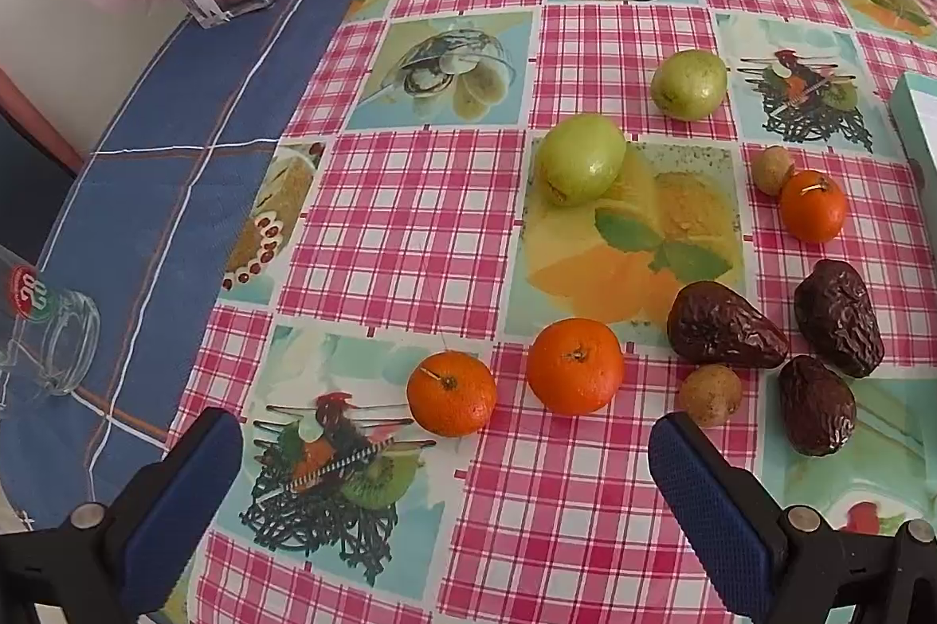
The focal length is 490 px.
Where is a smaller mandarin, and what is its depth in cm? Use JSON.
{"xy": [452, 394], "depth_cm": 18.6}
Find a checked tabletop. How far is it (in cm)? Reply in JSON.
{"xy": [401, 226], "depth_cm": 26.2}
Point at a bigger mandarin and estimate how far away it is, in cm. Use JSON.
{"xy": [575, 366], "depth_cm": 17.3}
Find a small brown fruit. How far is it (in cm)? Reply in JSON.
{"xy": [711, 394], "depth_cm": 16.0}
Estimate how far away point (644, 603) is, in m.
0.146
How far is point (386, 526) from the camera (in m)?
0.188
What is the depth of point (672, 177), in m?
0.231
